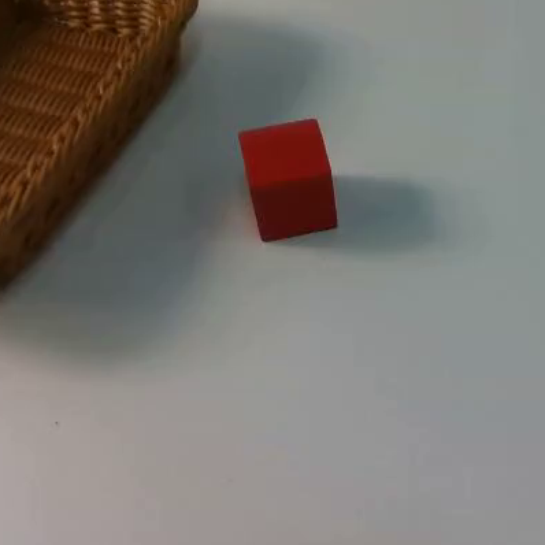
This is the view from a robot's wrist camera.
Edge to edge, the cube spans 4.7 centimeters.
The overall length of the cube works out to 6.8 centimeters.
